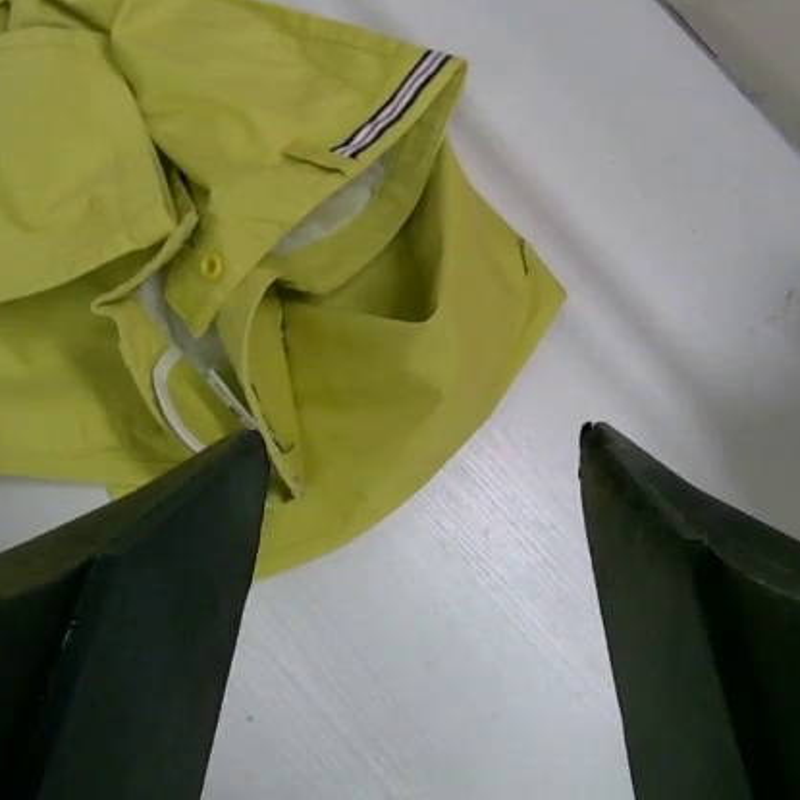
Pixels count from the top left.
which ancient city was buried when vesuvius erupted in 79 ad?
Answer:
pompeii
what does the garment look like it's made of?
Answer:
it looks like a woven fabric, maybe cotton.
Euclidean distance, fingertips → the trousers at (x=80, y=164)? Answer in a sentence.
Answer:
The trousers at (x=80, y=164) is 0.372m away.
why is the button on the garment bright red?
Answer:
it's not red, it's yellow
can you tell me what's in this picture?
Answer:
a crumpled yellow-green garment with a striped strip near its waist lies on a white surface, with two dark gripper fingers in the foreground.
